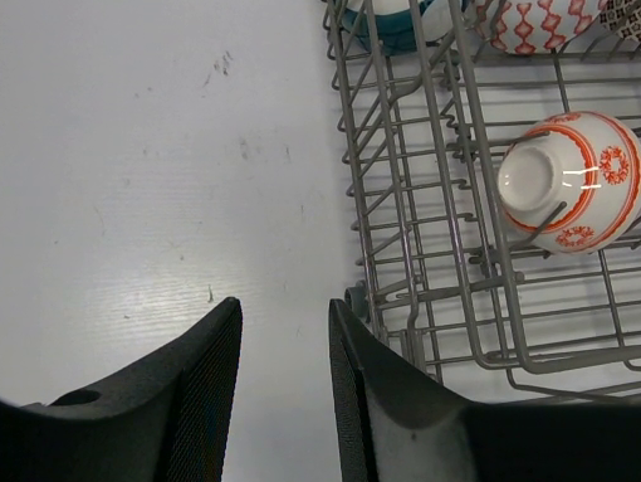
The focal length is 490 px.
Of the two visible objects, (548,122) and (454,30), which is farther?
(548,122)

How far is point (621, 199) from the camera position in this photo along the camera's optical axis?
1.153 feet

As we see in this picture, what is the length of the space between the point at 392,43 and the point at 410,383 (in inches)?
14.58

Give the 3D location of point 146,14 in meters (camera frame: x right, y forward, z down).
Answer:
(-0.164, 0.457, -0.213)

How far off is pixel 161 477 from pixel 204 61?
1.459 ft

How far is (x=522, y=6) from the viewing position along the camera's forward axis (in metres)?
0.404

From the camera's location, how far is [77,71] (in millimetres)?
434

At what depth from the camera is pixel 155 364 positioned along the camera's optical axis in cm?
9.2

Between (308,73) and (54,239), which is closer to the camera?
(54,239)

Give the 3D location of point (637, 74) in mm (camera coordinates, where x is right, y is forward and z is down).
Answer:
(315, 499, -165)

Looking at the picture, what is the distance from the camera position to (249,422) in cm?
39.1

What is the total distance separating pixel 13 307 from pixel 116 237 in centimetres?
9.7

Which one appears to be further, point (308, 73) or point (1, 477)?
point (308, 73)

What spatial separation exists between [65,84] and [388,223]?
0.312 meters

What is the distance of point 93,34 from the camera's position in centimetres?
44.4

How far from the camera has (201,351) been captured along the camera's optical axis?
0.097 metres

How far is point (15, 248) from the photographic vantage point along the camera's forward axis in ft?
1.286

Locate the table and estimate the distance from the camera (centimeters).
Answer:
(91, 196), 41.1 centimeters
